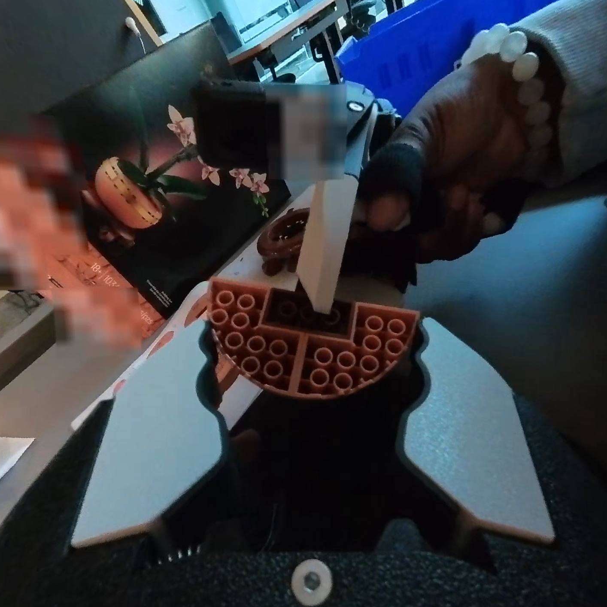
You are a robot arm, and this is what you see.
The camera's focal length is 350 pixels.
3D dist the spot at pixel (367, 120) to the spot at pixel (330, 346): 10.4 cm
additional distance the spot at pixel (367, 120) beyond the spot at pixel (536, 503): 10.4 cm
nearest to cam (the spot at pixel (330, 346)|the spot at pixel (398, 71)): The spot at pixel (330, 346)
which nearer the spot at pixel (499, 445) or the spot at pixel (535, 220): The spot at pixel (499, 445)
